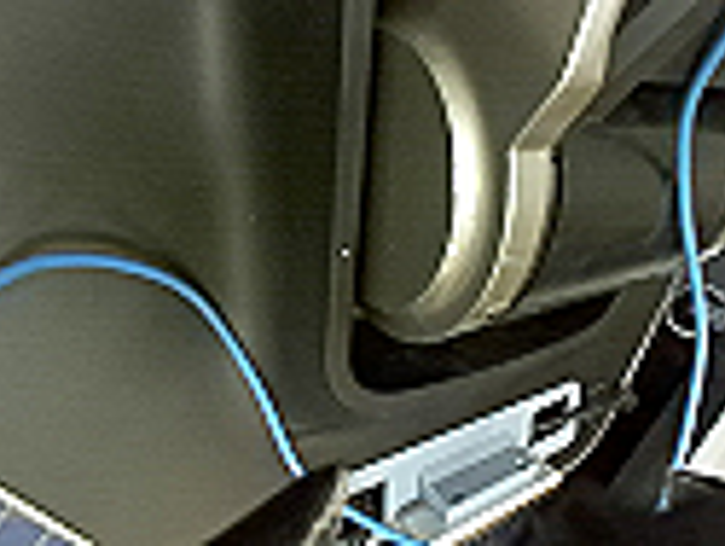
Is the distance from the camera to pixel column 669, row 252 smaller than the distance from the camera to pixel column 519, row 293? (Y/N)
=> N
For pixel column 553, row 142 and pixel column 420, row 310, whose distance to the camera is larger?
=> Pixel column 420, row 310
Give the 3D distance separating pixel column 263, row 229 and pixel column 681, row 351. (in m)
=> 1.294 metres
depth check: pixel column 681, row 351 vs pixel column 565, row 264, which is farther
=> Pixel column 681, row 351
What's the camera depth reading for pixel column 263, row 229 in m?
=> 0.203 metres
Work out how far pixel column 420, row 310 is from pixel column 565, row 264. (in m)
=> 0.051 metres
